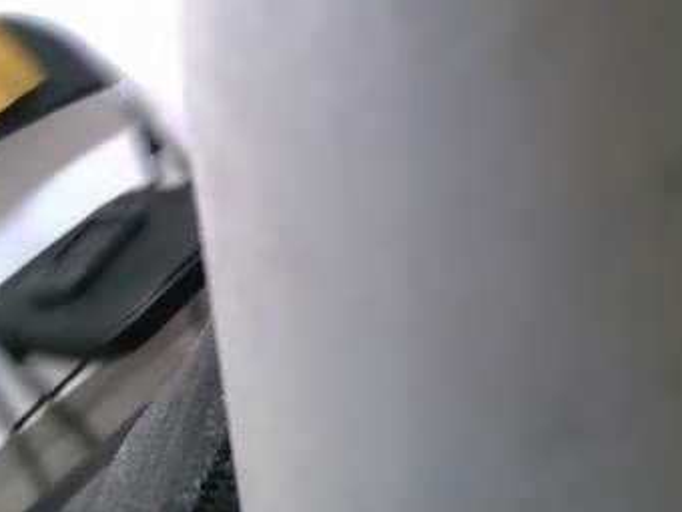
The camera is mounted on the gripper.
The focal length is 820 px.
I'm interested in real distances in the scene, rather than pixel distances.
The distance of the spot at 195,434 from the spot at 584,27 is about five centimetres.
The z-distance from the camera to the spot at 157,444 is seven centimetres.
The distance between the camera and the spot at 195,434 comes out to seven centimetres.
The range from the camera to the spot at 376,87 is five centimetres.
Seen from the camera, the white leg at pixel 568,179 lies at a depth of four centimetres.
The picture puts the spot at 225,480 at a depth of seven centimetres.
